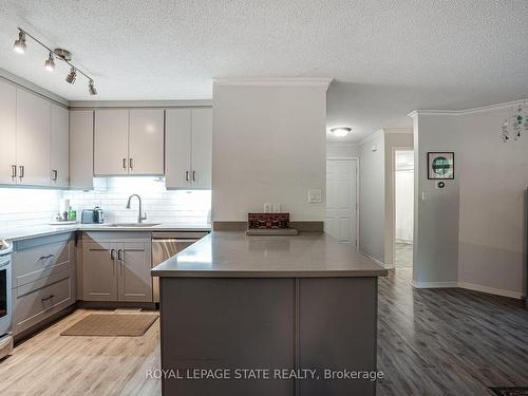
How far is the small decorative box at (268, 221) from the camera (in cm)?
259.2
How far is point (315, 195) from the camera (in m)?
2.785
